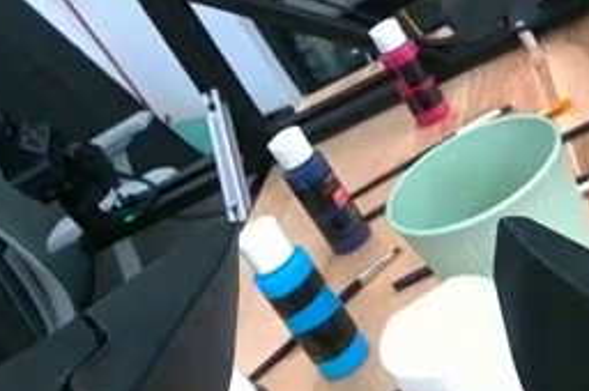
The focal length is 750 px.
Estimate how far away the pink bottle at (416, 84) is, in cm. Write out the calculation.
True span ≈ 10.3 cm
Edges: (382, 22), (436, 120)
Span in the image = √((436 - 382)² + (120 - 22)²) = 112 px
Depth = focal length · true span / span in the image = 750 · 10.3 / 112 = 69.0 cm
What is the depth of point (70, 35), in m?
3.452
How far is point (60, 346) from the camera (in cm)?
6.8
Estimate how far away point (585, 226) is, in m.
0.310
